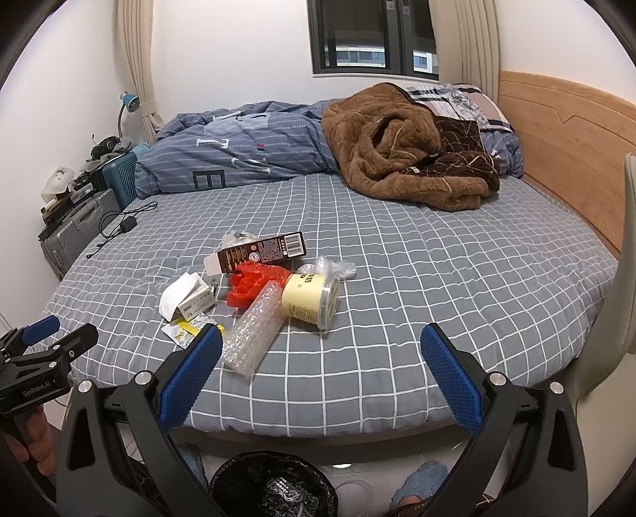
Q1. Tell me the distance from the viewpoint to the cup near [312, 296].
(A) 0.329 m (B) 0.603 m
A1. A

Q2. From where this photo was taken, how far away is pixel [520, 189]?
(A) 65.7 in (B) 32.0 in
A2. B

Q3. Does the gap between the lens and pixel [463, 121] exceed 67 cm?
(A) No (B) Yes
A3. B

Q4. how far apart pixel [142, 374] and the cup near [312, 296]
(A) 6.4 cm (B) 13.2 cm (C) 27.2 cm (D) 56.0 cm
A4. C

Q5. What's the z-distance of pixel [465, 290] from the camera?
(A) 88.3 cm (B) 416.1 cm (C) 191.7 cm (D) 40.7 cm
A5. D

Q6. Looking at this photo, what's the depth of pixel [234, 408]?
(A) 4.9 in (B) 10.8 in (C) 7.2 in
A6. B

